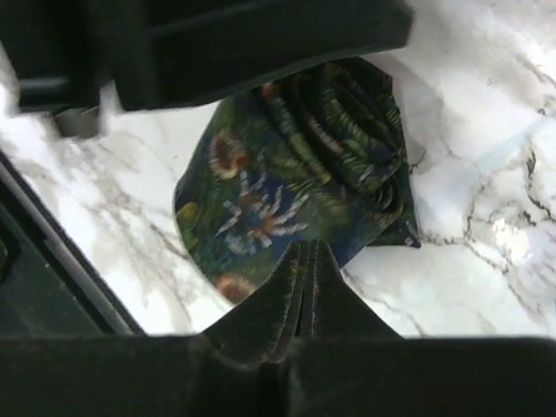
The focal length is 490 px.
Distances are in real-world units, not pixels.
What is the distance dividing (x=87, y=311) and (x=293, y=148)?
9.93 inches

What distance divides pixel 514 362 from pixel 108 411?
2.7 centimetres

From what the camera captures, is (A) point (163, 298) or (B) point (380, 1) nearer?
(B) point (380, 1)

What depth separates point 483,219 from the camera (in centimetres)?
18.9

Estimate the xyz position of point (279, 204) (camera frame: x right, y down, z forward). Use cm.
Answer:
(0.1, -0.1, 16.8)

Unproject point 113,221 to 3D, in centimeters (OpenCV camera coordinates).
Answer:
(-9.9, 0.7, 30.8)

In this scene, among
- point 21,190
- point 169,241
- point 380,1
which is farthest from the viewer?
point 21,190

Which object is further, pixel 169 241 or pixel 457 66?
pixel 169 241

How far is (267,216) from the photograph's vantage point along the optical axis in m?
0.17

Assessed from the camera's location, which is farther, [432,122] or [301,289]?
[432,122]

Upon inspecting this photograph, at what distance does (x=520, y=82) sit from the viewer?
16.7 cm

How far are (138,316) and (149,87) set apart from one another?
0.772 feet

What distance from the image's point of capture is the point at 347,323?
86 mm

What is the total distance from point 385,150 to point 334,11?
0.181 ft

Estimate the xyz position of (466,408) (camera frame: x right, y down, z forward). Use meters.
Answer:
(0.012, 0.013, 0.030)

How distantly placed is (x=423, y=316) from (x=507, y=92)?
0.339 ft

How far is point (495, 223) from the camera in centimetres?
18.7

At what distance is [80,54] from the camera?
4.17 inches

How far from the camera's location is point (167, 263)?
0.965ft

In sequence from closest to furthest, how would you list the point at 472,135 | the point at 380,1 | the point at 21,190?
the point at 380,1 < the point at 472,135 < the point at 21,190

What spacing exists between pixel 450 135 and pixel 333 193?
61mm

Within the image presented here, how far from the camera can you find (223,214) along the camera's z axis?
184 mm

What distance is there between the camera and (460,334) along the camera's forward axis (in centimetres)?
21.0
